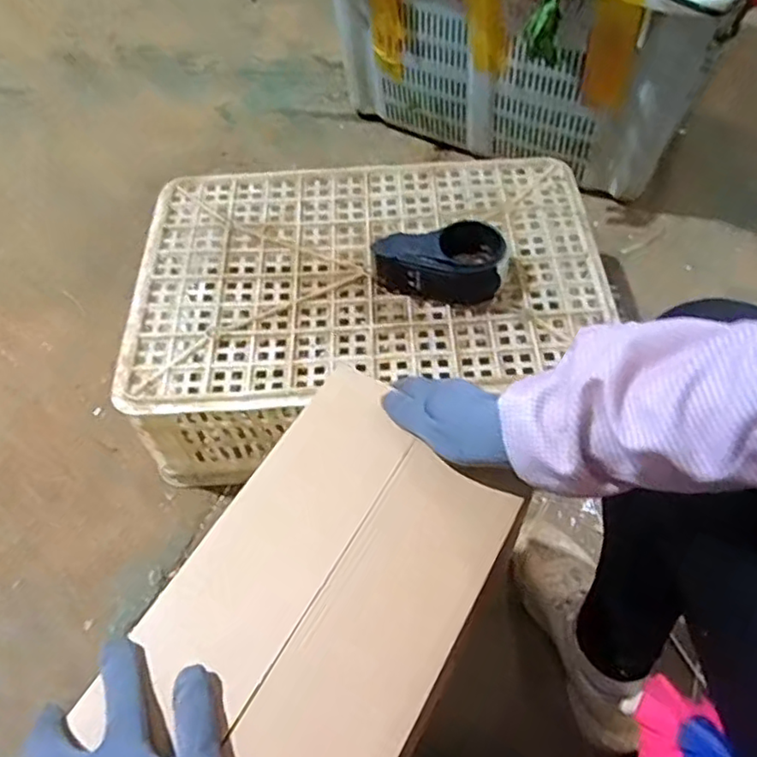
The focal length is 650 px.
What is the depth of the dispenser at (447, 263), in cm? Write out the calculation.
Opposite edges: (374, 276), (508, 251)
Physical size ≈ 16.3 cm
Apparent size = √((508 − 374)² + (276 − 251)²) = 136 px
Depth = focal length × physical size / apparent size = 650 × 16.3 / 136 = 77.9 cm
